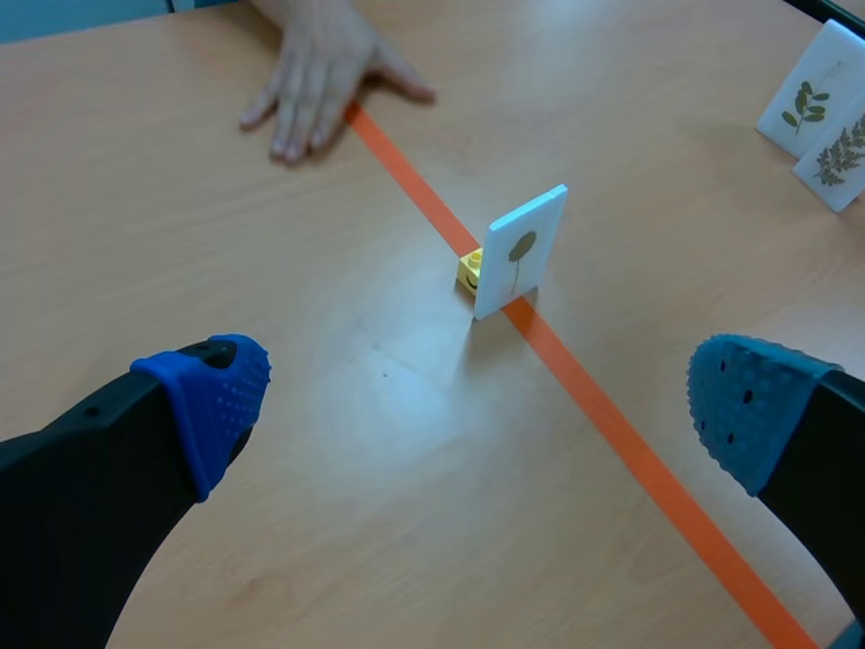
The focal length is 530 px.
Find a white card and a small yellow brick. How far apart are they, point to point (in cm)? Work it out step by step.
White card: at (518, 244), depth ≈ 30.4 cm
Small yellow brick: at (469, 264), depth ≈ 33.9 cm
Difference across the image ≈ 2.7 cm
Depth difference = 33.9 − 30.4 = 3.5 cm
Distance = √(difference across the image² + depth difference²) = √(2.7² + 3.5²) = 4.4 cm
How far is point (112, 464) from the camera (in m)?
0.073
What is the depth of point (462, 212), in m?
0.382
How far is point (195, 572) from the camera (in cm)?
25.1
